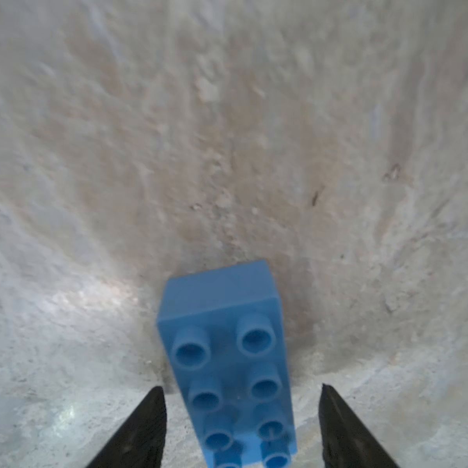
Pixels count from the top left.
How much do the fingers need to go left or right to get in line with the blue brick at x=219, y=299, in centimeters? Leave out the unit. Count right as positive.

-0.6

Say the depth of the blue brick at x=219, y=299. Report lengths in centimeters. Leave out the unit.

6.9

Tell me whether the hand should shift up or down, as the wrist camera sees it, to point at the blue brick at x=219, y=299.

up

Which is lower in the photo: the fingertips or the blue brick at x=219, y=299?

the fingertips

